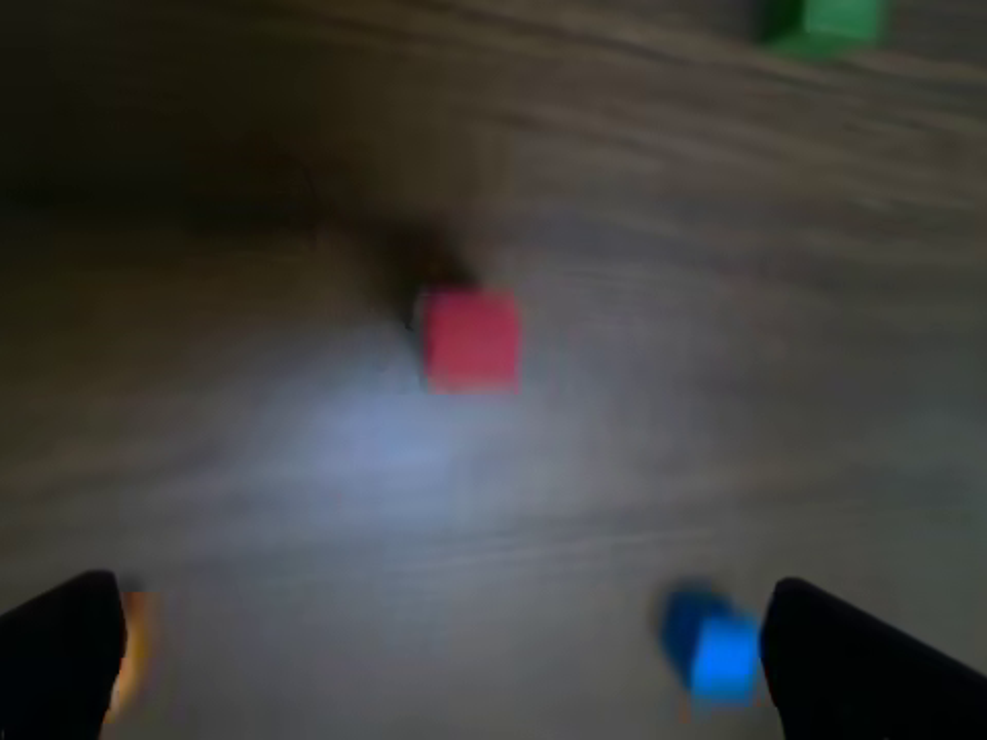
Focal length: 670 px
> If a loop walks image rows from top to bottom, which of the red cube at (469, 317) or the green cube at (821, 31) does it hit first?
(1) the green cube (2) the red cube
1
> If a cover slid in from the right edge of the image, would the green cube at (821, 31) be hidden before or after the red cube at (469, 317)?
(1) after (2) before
2
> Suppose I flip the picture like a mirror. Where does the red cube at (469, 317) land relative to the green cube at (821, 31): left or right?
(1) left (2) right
2
